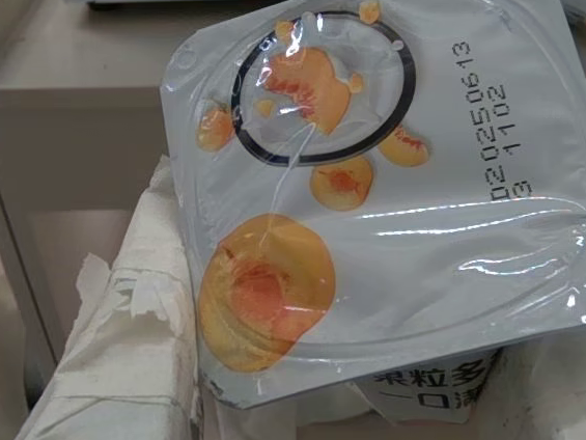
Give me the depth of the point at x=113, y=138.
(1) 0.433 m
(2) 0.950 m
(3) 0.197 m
(1) 0.433 m

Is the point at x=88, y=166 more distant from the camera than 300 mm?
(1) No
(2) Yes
(2) Yes

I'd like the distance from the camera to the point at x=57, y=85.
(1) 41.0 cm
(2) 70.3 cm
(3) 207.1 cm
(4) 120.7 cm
(1) 41.0 cm

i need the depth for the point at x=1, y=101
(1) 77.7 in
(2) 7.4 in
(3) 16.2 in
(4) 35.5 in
(3) 16.2 in

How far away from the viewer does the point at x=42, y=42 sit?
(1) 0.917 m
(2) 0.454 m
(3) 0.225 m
(2) 0.454 m

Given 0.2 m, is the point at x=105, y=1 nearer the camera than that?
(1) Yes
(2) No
(2) No

